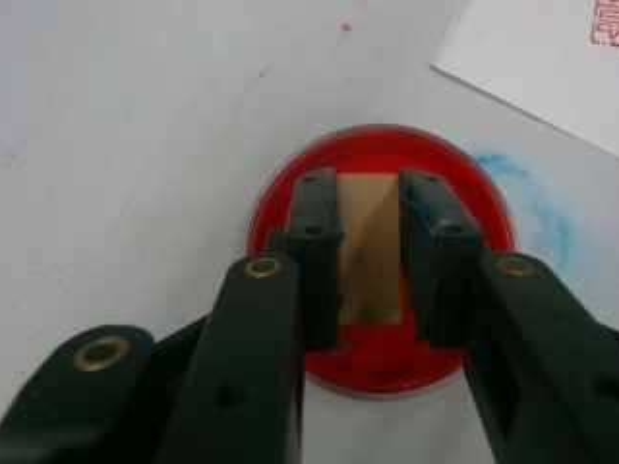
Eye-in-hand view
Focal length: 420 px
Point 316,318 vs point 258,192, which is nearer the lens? From the camera's viewpoint, the closer of point 316,318 and point 258,192 is point 316,318.
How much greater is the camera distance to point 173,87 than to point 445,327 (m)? The depth offset of point 173,87 relative to point 445,327 is 0.069 m.
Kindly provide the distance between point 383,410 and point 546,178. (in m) From point 383,410 to point 546,178 it is 0.089 m.
